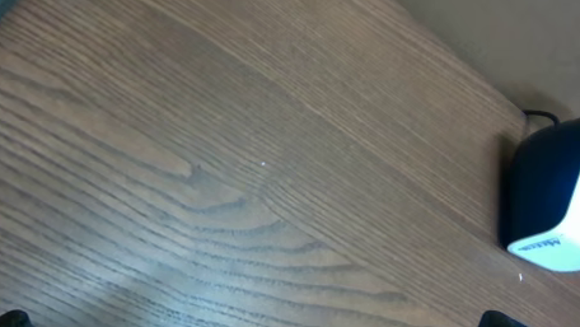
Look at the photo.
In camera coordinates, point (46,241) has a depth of 8 in.
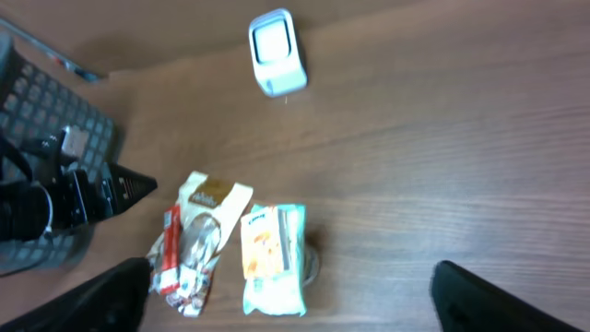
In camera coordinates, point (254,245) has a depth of 14 in.
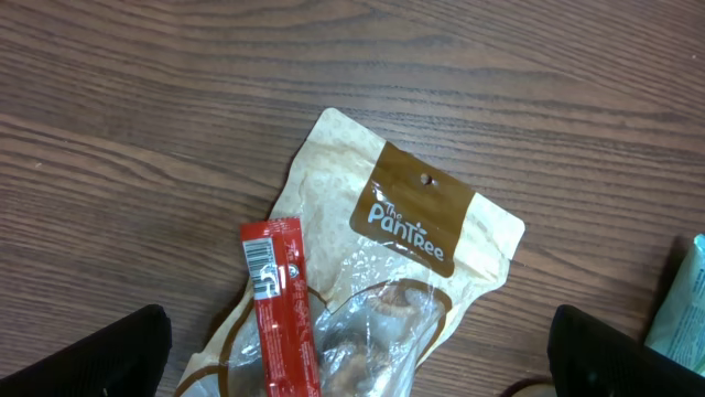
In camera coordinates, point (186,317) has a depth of 8 in.
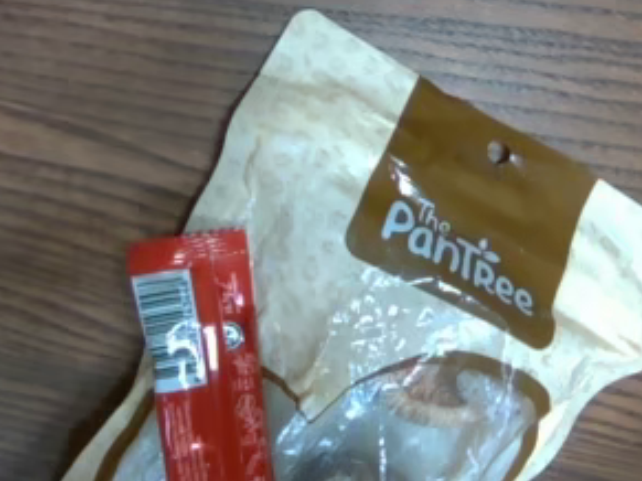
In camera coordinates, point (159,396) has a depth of 8 in.
